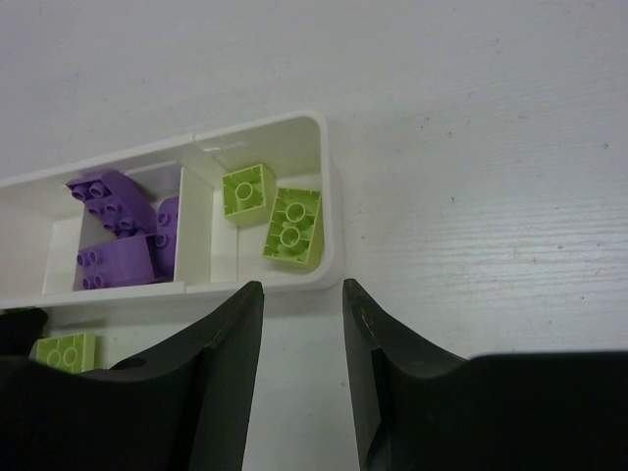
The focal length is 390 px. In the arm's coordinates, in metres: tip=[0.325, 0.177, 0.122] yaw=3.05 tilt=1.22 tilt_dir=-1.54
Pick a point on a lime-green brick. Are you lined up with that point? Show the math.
Lime-green brick: pixel (295, 228)
Spot straight below the gripper: (362, 318)
Gap right in the image: about -0.033 m
Gap up in the image: about 0.053 m
Image right, in the arm's axes = (cos(yaw), sin(yaw)) = (cos(3.05), sin(3.05)) = (-0.996, 0.091)
Image up, in the arm's axes = (-sin(yaw), cos(yaw)) = (-0.091, -0.996)
Move = gap right * image right + gap up * image up = -0.033 * (-0.996, 0.091) + 0.053 * (-0.091, -0.996) = (0.028, -0.056) m
New position = tip + move = (0.325, 0.177) + (0.028, -0.056) = (0.353, 0.121) m
Distance to move = sqrt(0.028^2 + (-0.056)^2) = 0.063 m
Lined up (within 0.02 m)? 0.063 >= 0.02, so no
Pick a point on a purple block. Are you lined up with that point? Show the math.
Purple block: pixel (112, 198)
Spot straight below the gripper: (362, 318)
Gap right in the image: about -0.157 m
Gap up in the image: about 0.082 m
Image right, in the arm's axes = (cos(yaw), sin(yaw)) = (cos(3.05), sin(3.05)) = (-0.996, 0.091)
Image up, in the arm's axes = (-sin(yaw), cos(yaw)) = (-0.091, -0.996)
Move = gap right * image right + gap up * image up = -0.157 * (-0.996, 0.091) + 0.082 * (-0.091, -0.996) = (0.149, -0.096) m
New position = tip + move = (0.325, 0.177) + (0.149, -0.096) = (0.474, 0.081) m
Distance to move = sqrt(0.149^2 + (-0.096)^2) = 0.177 m
Lined up (within 0.02 m)? 0.177 >= 0.02, so no
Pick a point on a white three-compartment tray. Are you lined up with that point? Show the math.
White three-compartment tray: pixel (46, 226)
Spot straight below the gripper: (362, 318)
Gap right in the image: about -0.273 m
Gap up in the image: about 0.090 m
Image right, in the arm's axes = (cos(yaw), sin(yaw)) = (cos(3.05), sin(3.05)) = (-0.996, 0.091)
Image up, in the arm's axes = (-sin(yaw), cos(yaw)) = (-0.091, -0.996)
Move = gap right * image right + gap up * image up = -0.273 * (-0.996, 0.091) + 0.090 * (-0.091, -0.996) = (0.264, -0.114) m
New position = tip + move = (0.325, 0.177) + (0.264, -0.114) = (0.589, 0.063) m
Distance to move = sqrt(0.264^2 + (-0.114)^2) = 0.288 m
Lined up (within 0.02 m)? 0.288 >= 0.02, so no
